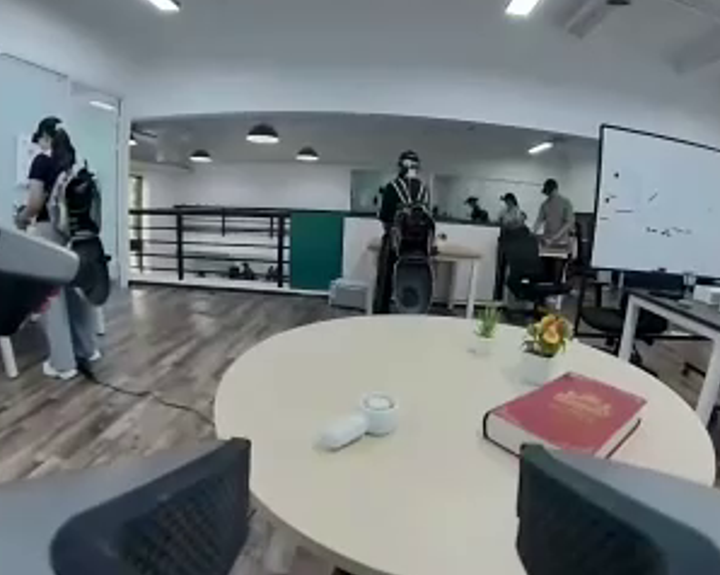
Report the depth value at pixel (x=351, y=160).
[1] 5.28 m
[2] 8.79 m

[1] 5.28 m

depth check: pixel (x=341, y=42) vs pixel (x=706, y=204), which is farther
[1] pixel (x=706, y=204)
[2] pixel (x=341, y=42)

[2] pixel (x=341, y=42)

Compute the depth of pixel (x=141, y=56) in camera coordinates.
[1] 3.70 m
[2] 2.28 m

[1] 3.70 m

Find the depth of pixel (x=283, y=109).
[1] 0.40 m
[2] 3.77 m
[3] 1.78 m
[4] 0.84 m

[2] 3.77 m

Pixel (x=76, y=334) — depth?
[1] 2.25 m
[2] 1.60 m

[1] 2.25 m

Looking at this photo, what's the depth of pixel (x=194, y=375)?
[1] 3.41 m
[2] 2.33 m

[2] 2.33 m

